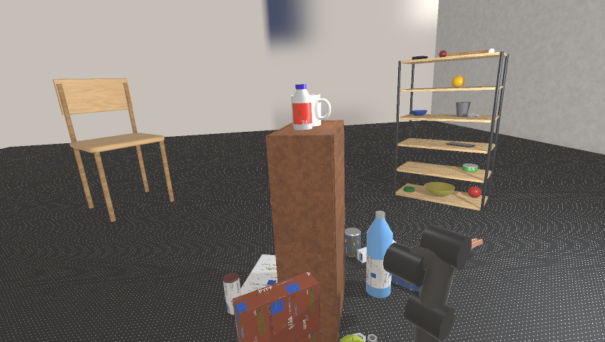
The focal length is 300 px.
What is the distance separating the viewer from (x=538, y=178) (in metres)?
2.183

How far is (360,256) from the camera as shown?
1267mm

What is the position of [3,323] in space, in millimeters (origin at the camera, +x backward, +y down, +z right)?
(-1026, 526, -1031)

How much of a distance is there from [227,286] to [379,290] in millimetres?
521

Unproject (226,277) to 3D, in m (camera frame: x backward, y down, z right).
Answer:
(-0.994, 0.357, -0.254)

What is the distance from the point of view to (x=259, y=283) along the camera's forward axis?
1.164 m

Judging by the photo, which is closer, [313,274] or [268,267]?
[313,274]

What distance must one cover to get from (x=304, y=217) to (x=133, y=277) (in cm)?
91.2

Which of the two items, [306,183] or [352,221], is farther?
[352,221]

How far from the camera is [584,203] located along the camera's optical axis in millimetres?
1732

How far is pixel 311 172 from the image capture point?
741mm

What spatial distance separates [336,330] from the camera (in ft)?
2.841

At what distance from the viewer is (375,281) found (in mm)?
1040

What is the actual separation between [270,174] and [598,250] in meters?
1.478

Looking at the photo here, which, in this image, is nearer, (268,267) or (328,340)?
(328,340)

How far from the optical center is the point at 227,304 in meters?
1.004

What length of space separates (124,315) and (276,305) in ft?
2.363
